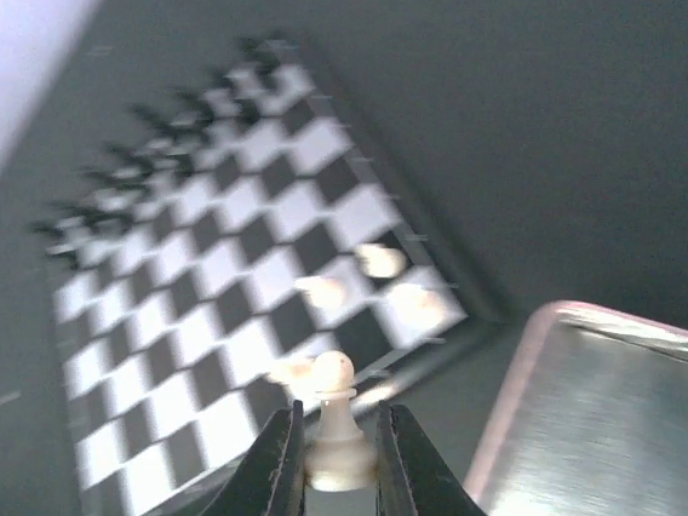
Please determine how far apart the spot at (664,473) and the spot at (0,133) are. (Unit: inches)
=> 28.8
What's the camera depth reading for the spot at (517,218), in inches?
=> 9.7
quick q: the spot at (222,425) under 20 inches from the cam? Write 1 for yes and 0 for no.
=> 1
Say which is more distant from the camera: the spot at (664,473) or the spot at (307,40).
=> spot at (307,40)
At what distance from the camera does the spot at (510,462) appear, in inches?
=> 8.2
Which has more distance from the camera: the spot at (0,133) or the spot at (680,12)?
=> spot at (0,133)
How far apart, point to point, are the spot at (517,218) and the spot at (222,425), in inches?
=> 7.7
